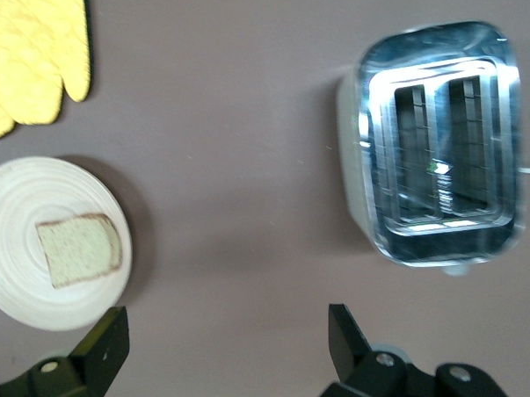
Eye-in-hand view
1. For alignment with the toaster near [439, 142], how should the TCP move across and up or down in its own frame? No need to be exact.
Right: 20 centimetres, up: 8 centimetres.
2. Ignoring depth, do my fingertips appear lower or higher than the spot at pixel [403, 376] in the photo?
Higher.
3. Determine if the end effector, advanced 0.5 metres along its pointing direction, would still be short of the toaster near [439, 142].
No.
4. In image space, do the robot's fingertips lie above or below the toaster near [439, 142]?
Below.
